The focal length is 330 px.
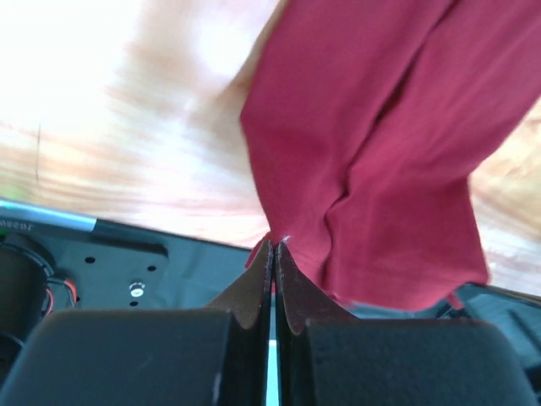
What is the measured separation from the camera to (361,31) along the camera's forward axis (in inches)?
7.20

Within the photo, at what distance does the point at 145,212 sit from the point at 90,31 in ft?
0.356

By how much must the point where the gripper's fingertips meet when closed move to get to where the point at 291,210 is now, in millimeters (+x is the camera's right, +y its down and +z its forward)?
(10, -17, 55)

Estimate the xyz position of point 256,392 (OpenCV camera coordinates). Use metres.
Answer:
(-0.004, 0.037, 0.065)

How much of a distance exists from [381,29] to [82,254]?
23.1 cm

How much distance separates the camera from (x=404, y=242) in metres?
0.245

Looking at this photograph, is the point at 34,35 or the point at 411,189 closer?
the point at 34,35

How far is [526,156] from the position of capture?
0.310 meters

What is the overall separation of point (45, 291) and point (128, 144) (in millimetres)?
104

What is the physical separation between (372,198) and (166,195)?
0.150m

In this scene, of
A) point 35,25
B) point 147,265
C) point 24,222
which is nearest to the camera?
point 35,25

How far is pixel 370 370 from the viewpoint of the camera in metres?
0.030

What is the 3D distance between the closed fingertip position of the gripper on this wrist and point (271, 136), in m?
0.081

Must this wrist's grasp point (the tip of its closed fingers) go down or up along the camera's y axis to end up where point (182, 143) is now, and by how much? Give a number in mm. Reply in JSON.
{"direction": "up", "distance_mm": 57}

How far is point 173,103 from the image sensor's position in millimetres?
178

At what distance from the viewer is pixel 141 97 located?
0.560 ft

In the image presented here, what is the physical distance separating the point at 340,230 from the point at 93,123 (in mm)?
175

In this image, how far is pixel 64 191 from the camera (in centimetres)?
18.9

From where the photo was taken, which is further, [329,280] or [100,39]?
[329,280]

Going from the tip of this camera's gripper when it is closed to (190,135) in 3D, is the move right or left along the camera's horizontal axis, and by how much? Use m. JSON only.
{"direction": "left", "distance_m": 0.049}

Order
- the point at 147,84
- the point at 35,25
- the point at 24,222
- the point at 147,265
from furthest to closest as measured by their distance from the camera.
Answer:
the point at 147,265 > the point at 24,222 > the point at 147,84 > the point at 35,25

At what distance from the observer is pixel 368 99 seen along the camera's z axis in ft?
0.667

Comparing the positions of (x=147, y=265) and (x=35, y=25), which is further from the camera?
(x=147, y=265)

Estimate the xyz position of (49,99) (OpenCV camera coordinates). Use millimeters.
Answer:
(-110, -51, 158)

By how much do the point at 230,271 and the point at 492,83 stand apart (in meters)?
0.243

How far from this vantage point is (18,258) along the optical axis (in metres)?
0.184

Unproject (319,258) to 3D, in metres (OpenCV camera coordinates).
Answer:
(0.033, 0.040, 0.247)
